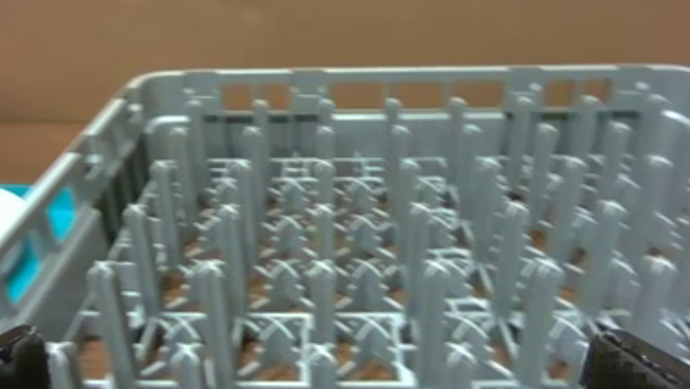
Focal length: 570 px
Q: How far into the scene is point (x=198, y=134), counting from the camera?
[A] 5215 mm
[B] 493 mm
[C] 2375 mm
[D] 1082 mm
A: B
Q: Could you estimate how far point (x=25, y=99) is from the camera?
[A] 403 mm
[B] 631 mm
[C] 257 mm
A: B
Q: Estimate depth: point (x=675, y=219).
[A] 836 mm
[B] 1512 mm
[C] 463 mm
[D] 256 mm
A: C
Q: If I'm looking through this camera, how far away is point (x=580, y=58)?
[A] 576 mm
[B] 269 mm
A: A
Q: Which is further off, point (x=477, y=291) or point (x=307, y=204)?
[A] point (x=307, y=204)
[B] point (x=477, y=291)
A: A
